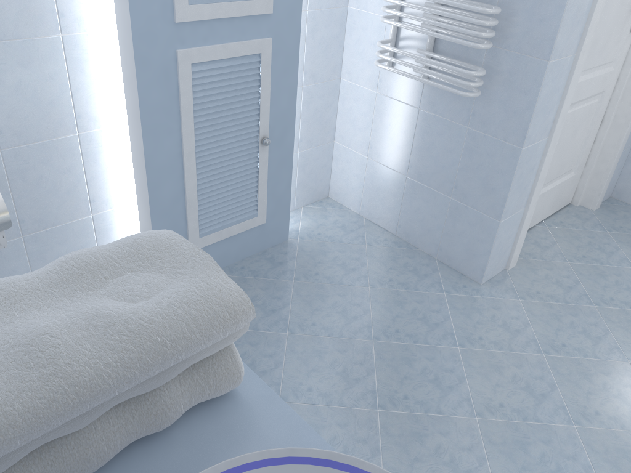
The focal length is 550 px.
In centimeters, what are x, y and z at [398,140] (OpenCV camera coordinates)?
(39, -45, 255)

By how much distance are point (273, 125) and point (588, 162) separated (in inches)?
74.1

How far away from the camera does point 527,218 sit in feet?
8.02

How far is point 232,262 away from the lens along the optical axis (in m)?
2.46

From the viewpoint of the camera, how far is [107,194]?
2099 millimetres

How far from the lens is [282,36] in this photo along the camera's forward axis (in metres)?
2.09

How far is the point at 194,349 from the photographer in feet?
1.91

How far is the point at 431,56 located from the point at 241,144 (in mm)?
854

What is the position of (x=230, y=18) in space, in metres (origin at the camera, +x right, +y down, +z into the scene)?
(-0.30, -0.76, 1.89)

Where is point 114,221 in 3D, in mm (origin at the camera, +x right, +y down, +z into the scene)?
(-800, -60, 2173)

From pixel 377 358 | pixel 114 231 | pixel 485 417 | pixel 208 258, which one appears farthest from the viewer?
pixel 114 231

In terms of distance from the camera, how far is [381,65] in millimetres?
2311

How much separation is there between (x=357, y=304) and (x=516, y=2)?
4.23 ft

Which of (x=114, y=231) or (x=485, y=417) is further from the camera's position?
(x=114, y=231)

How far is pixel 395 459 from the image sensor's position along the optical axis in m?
1.68

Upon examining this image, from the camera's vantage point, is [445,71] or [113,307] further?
[445,71]

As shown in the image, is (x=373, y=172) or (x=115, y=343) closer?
(x=115, y=343)

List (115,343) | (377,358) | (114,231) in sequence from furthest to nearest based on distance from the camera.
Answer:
(114,231) → (377,358) → (115,343)

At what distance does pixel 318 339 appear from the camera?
2098 millimetres

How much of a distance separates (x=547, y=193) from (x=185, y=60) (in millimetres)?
1979

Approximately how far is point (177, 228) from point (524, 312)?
1.49m

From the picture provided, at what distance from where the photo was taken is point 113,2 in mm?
1796

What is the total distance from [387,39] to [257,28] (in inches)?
25.4
